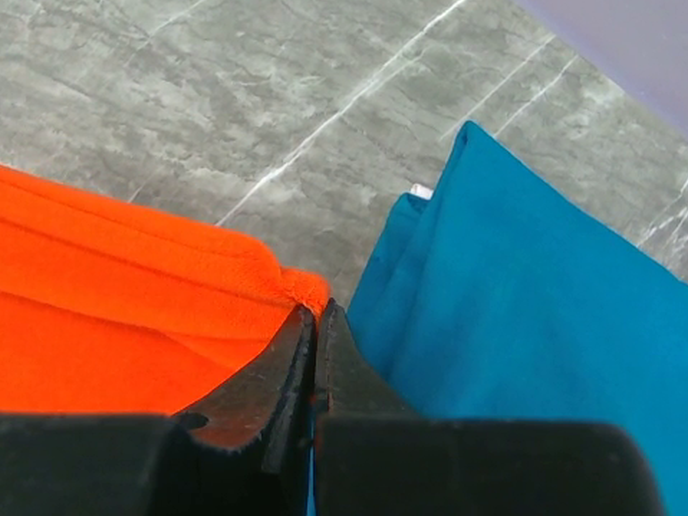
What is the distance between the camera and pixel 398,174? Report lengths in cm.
It's roughly 26.3cm from the lens.
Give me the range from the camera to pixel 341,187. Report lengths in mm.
That's 255mm.
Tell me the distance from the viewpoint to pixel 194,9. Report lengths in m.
Close to 0.240m.
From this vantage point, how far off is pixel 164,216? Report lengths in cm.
It's 19.3cm away.
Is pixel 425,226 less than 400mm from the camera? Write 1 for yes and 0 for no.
1
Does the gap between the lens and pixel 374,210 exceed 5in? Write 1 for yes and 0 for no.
1
